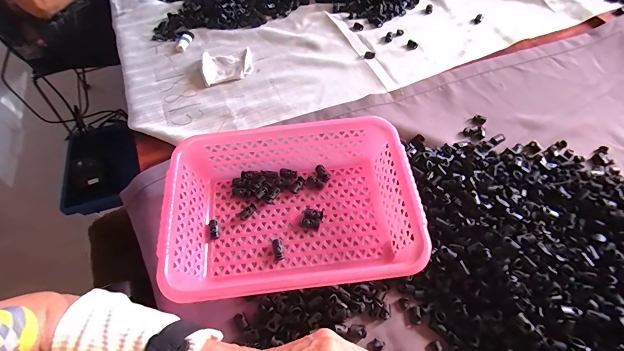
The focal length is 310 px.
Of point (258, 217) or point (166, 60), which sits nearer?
point (258, 217)

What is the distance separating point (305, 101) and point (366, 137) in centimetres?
16.0

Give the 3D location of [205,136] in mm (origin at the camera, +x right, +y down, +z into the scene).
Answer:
(-150, -55, 437)

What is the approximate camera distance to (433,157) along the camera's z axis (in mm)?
463

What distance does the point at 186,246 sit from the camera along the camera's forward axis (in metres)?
0.390

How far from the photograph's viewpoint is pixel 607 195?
0.394 metres

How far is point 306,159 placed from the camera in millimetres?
482

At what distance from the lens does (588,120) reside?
0.514 m

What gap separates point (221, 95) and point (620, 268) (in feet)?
2.015

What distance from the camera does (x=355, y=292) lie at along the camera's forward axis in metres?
0.386

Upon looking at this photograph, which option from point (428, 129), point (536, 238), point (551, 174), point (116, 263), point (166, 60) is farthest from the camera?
point (116, 263)

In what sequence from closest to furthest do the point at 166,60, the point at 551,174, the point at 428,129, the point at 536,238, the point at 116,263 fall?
the point at 536,238 → the point at 551,174 → the point at 428,129 → the point at 166,60 → the point at 116,263

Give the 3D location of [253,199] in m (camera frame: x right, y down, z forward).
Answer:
(-0.087, 0.035, 0.461)

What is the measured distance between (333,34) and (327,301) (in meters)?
0.521

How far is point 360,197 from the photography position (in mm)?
464

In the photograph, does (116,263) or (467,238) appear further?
(116,263)

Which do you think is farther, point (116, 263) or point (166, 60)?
point (116, 263)

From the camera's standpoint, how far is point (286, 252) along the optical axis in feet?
1.392

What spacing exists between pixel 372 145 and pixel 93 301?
38.3 centimetres

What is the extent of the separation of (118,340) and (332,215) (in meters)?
0.281

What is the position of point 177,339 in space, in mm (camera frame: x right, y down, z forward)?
(-118, 143, 270)

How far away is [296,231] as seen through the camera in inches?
17.29

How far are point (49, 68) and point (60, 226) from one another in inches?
46.35
